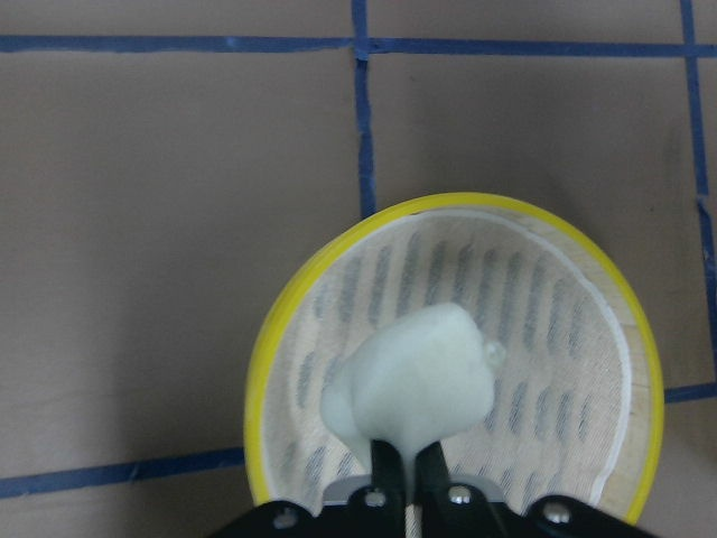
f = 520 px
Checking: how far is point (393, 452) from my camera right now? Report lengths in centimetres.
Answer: Roughly 13.8 centimetres.
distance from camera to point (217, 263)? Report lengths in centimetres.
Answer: Roughly 30.2 centimetres.
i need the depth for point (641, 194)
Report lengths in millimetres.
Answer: Roughly 358 millimetres.
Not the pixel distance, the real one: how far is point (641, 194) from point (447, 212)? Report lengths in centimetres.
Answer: Roughly 17.4 centimetres.
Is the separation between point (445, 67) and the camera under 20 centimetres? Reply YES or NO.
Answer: NO.
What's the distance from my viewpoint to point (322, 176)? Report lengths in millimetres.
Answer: Roughly 316 millimetres.
